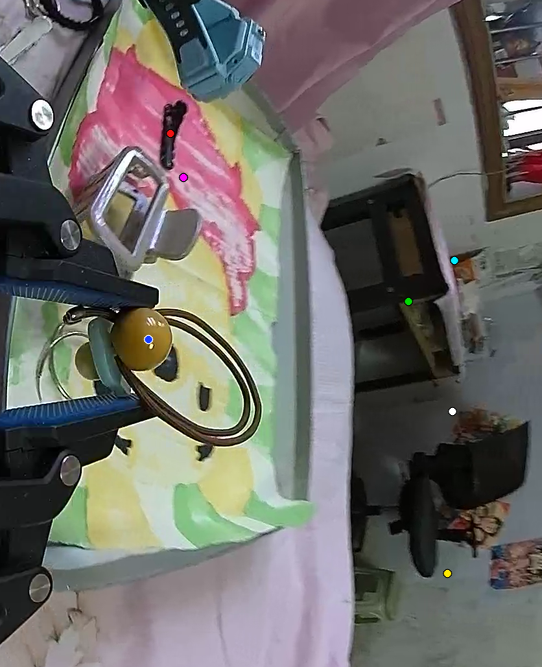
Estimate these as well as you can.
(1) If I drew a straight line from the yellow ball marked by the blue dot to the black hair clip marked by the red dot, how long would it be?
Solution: 0.198 m
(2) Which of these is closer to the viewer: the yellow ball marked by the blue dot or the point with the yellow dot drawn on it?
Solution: The yellow ball marked by the blue dot
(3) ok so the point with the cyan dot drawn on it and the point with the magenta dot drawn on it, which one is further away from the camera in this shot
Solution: The point with the cyan dot drawn on it
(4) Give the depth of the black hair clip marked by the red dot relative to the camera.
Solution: 0.242 m
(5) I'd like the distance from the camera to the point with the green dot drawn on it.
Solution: 1.030 m
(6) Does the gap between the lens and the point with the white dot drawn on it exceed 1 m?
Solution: Yes
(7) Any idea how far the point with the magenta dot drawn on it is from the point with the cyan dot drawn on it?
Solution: 1.548 m
